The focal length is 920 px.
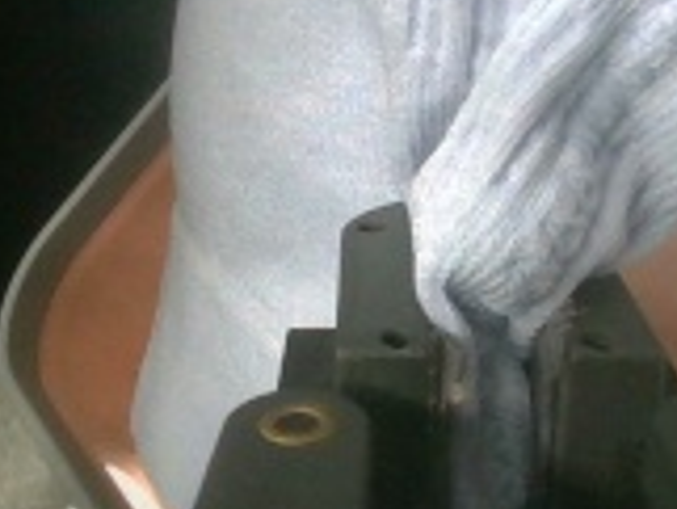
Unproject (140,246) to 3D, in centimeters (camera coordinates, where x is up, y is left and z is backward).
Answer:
(0.3, 5.8, -27.1)

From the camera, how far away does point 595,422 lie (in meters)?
0.077

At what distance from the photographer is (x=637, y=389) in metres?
0.076

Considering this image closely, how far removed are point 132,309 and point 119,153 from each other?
46 millimetres

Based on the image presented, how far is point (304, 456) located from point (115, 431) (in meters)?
0.195

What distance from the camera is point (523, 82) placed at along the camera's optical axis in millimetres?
88

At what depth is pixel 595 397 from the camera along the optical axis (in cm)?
7.6

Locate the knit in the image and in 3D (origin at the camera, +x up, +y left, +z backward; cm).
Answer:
(658, 2), at (2.4, -3.1, -8.7)

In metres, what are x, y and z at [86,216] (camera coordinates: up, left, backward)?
(0.011, 0.072, -0.264)

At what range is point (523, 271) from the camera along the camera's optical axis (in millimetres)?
87

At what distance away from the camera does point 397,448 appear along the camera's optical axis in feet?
0.257

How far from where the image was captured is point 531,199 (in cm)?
8.8

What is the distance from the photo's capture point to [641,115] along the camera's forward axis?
3.49 inches
